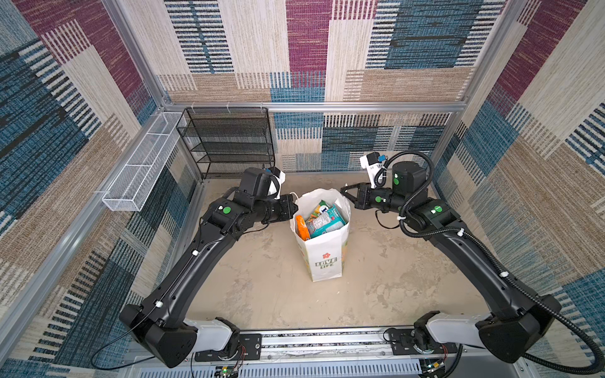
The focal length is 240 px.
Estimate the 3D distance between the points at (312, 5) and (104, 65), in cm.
63.2
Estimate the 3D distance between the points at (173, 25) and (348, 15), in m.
0.554
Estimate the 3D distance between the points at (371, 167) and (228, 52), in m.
0.638
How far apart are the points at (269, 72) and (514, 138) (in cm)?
85.0
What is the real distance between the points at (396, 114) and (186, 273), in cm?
100.8
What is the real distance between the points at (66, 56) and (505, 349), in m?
1.121
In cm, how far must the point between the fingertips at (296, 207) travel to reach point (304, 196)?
10.9
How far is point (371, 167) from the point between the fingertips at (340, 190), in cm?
11.5
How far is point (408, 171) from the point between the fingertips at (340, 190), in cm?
21.9
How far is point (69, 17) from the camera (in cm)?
58.3
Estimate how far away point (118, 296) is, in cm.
72.0
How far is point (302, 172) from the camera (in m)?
1.275
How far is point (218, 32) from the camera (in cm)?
77.5
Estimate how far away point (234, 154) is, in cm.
117.5
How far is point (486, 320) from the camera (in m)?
0.477
